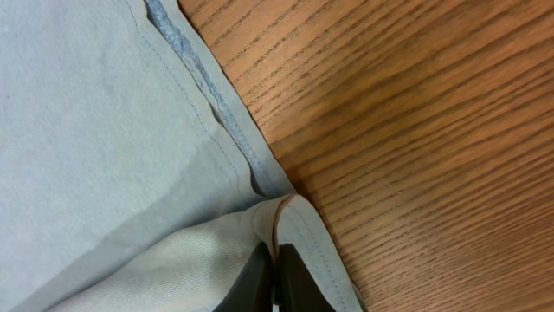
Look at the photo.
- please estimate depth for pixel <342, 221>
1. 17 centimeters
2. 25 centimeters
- 1
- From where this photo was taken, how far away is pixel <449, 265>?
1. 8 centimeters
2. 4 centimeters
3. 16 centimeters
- 3
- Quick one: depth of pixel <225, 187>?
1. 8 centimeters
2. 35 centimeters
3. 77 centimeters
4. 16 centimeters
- 4
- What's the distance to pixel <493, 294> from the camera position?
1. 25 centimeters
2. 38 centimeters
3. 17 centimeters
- 3
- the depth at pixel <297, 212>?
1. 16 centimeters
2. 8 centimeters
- 1
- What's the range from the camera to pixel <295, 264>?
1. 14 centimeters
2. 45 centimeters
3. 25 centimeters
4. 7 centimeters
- 4
